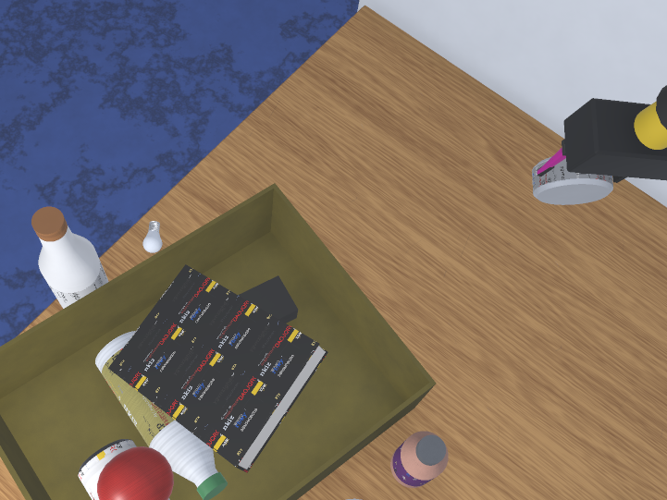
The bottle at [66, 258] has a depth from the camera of 781 millimetres.
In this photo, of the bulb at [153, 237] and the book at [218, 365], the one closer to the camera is the book.
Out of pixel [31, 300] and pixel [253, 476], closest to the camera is pixel [253, 476].
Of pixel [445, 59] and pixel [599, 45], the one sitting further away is pixel [445, 59].
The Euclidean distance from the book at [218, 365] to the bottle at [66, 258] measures 192 millimetres.
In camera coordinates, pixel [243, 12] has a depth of 2074 millimetres.
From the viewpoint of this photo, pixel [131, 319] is 938 millimetres away.
